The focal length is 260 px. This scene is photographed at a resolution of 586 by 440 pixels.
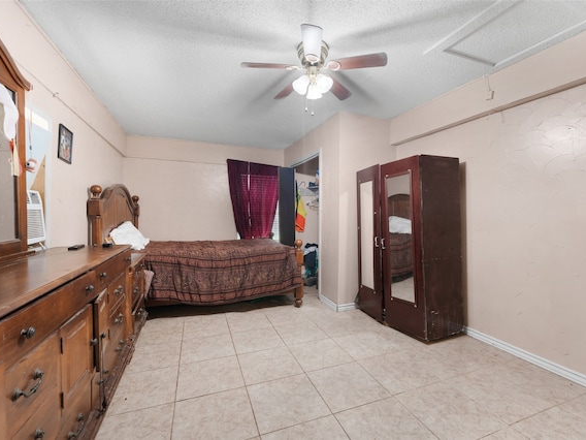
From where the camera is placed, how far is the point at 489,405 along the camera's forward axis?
1633mm

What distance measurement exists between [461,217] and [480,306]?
2.89ft

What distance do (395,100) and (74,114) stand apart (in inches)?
125

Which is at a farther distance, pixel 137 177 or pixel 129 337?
pixel 137 177

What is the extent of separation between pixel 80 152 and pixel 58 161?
0.52 meters

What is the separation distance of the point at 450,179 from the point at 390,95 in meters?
1.08

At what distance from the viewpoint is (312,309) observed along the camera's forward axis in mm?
3361

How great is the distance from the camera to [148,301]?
2.97m

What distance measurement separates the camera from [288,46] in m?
2.00

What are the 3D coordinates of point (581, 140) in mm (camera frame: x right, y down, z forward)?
(2095, -572, 1842)

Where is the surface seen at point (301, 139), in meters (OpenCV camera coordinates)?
(0.15, -1.32, 4.33)

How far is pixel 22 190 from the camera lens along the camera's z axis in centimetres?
153

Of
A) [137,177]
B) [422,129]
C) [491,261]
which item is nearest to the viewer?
[491,261]

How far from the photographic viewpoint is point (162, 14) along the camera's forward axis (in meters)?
1.70

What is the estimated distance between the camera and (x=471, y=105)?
246cm

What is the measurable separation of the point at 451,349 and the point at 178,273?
2.88 metres

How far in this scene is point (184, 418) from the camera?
1.58m

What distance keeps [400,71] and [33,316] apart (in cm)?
281

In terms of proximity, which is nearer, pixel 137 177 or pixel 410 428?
pixel 410 428

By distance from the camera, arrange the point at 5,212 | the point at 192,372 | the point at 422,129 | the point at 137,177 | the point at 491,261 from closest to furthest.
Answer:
the point at 5,212
the point at 192,372
the point at 491,261
the point at 422,129
the point at 137,177

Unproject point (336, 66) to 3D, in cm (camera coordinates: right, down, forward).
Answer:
(30, -105, 179)

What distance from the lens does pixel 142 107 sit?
317 centimetres

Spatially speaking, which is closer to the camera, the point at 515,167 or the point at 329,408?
the point at 329,408
